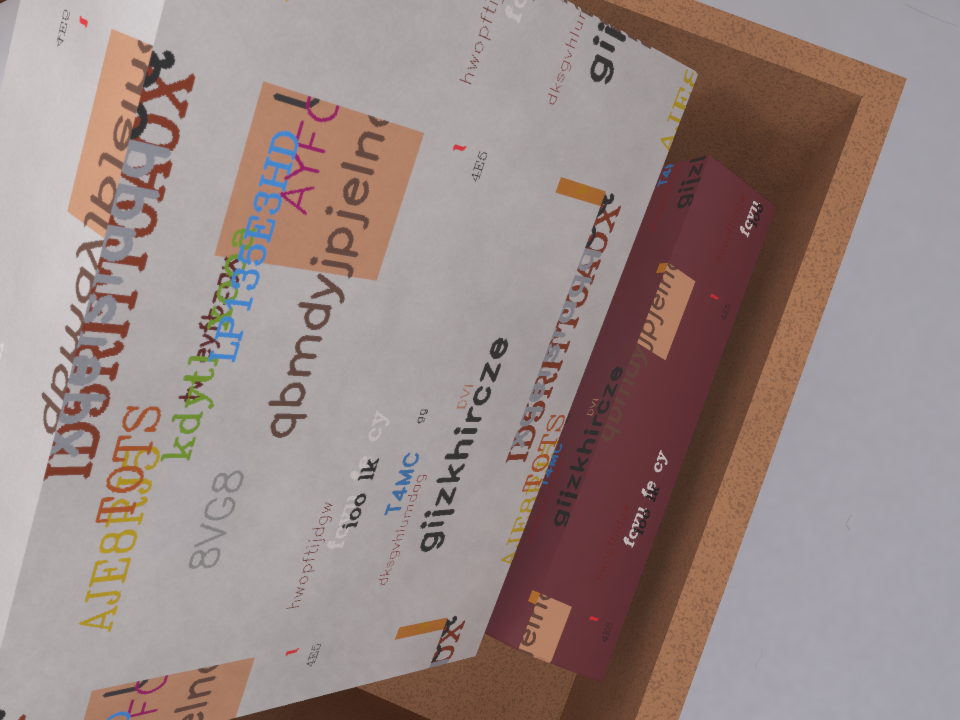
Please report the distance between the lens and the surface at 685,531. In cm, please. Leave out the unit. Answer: 34.1
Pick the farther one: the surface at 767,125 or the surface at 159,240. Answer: surface at 767,125
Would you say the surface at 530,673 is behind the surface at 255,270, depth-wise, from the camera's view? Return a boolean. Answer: true
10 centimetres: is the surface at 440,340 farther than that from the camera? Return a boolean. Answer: true
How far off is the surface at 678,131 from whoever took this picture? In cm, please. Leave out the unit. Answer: 41.6
